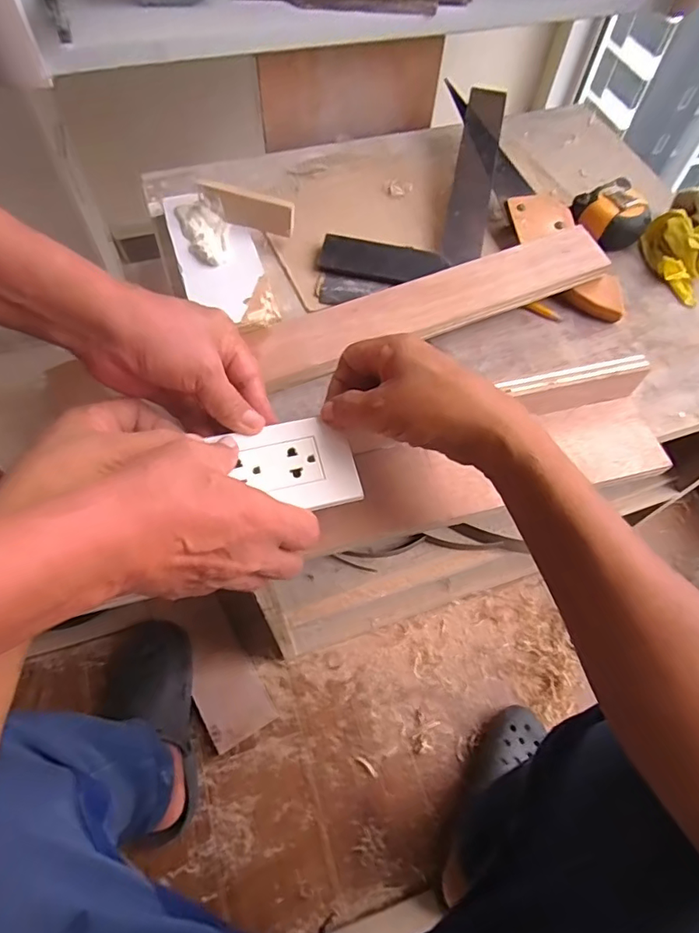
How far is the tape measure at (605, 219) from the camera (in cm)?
57.0
